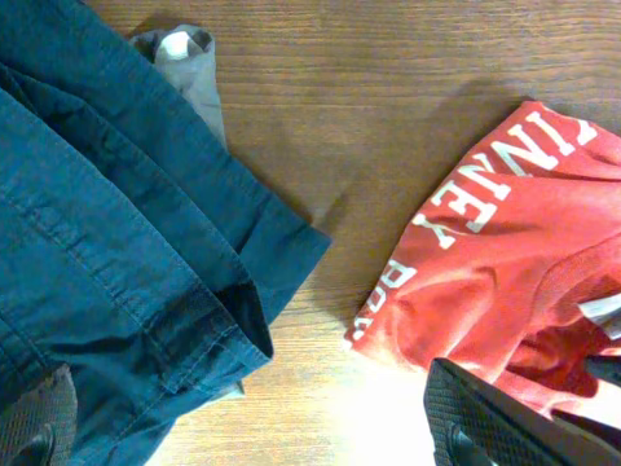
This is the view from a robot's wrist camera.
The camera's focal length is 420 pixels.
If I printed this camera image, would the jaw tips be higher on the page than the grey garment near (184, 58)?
no
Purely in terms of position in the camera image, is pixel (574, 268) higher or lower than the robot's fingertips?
higher
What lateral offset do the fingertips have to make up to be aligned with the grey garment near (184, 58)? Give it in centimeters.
left by 4.2
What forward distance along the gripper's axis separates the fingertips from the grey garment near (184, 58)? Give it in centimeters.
20.9
